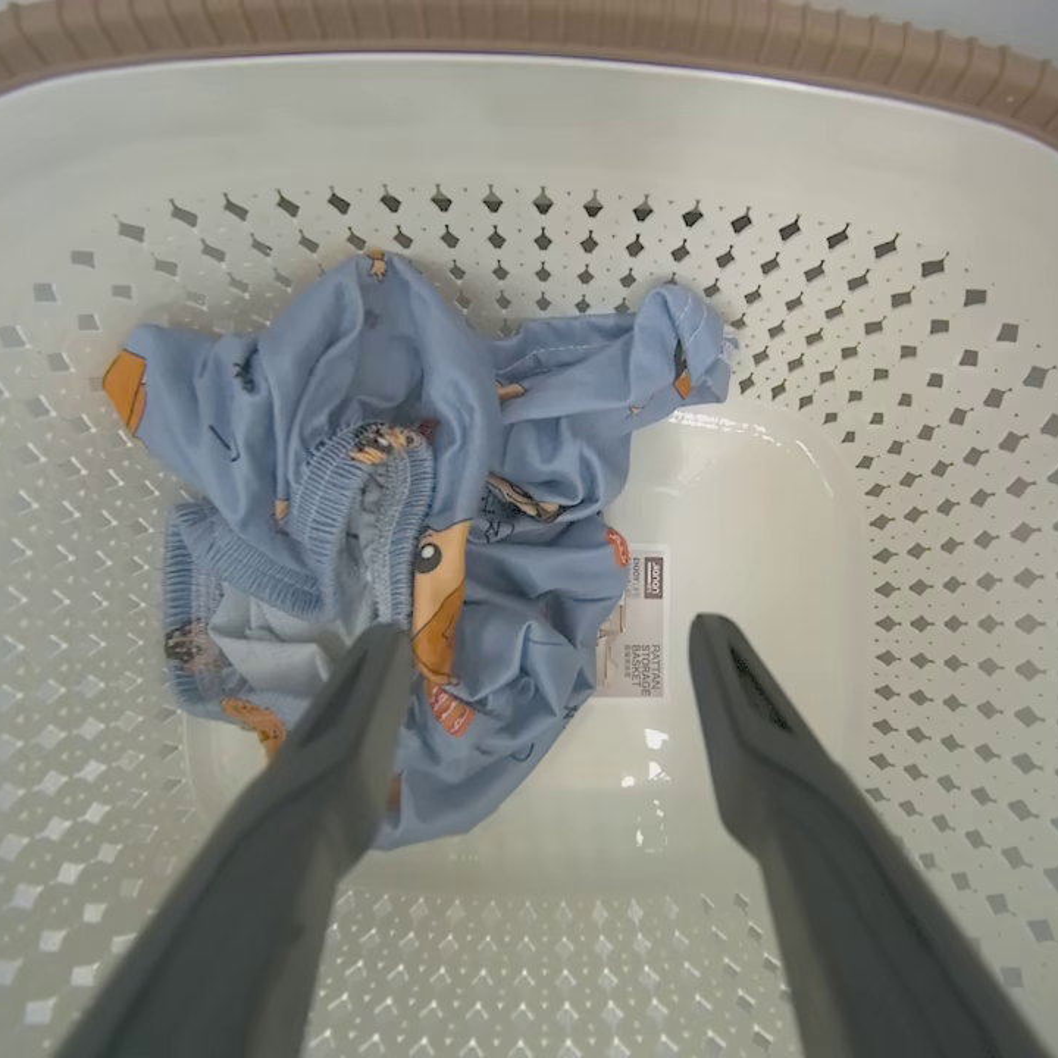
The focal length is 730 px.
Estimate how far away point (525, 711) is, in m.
0.203
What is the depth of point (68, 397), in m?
0.176
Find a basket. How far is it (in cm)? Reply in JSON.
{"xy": [99, 166], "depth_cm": 13.6}
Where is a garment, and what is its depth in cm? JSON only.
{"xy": [400, 450], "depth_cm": 17.9}
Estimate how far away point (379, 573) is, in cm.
18.5
